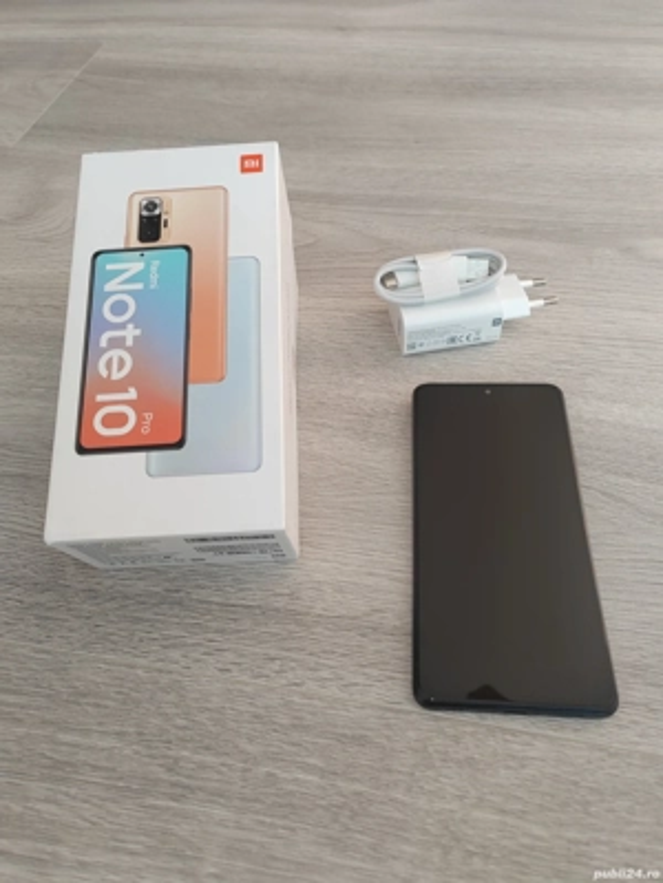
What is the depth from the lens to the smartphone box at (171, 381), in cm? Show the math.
Edge pixels: (166, 148), (163, 566)
Real size across the view ~ 18.8 cm
Size in the image = sqrt((166 - 163)**2 + (566 - 148)**2) = 418 px
Focal length ~ 690 px
Distance = focal length * real size / size in the image = 690 * 18.8 / 418 = 31.0 cm
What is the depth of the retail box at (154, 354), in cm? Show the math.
Edge pixels: (170, 147), (170, 565)
Real size across the view ~ 18.8 cm
Size in the image = 565 - 147 = 418 px
Distance = focal length * real size / size in the image = 690 * 18.8 / 418 = 31.0 cm
